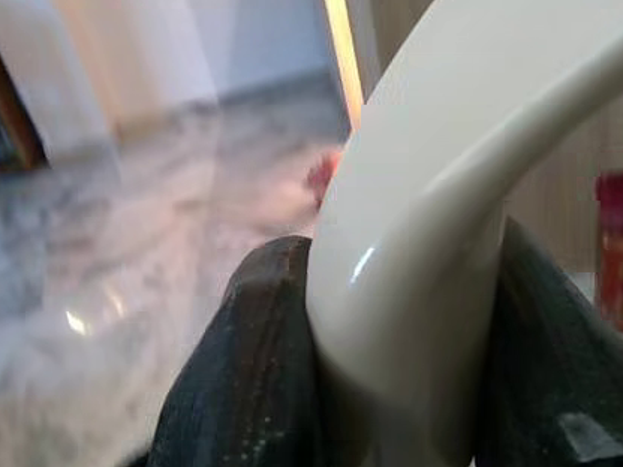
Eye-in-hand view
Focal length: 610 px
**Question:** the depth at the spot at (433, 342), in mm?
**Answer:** Close to 61 millimetres.

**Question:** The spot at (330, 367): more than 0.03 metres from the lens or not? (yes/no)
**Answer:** Yes.

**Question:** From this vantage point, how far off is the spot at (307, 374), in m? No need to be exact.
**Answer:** 0.07 metres.

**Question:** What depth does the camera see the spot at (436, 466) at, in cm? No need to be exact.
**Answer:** Estimated at 7 centimetres.

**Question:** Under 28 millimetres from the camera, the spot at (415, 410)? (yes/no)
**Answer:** No.

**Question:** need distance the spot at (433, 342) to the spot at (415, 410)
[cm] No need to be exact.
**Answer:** My estimate is 1 centimetre.

